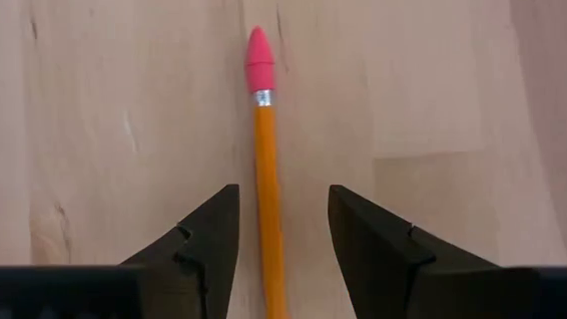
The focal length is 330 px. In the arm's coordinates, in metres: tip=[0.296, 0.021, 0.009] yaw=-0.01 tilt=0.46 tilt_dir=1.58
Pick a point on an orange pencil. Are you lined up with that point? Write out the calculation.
Orange pencil: pixel (266, 200)
Spot straight below the gripper: (285, 193)
Gap right in the image ≈ -0.007 m
Gap up in the image ≈ -0.002 m
Image right, in the arm's axes = (cos(yaw), sin(yaw)) = (cos(-0.01), sin(-0.01)) = (1.000, -0.010)
Image up, in the arm's axes = (-sin(yaw), cos(yaw)) = (0.010, 1.000)
Move = gap right * image right + gap up * image up = -0.007 * (1.000, -0.010) + (-0.002) * (0.010, 1.000) = (-0.007, -0.002) m
Goal = tip + move = (0.296, 0.021) + (-0.007, -0.002) = (0.289, 0.019) m
Length of the move = sqrt((-0.007)^2 + (-0.002)^2) = 0.007 m
Lined up (within 0.02 m)? 0.007 < 0.02, so yes
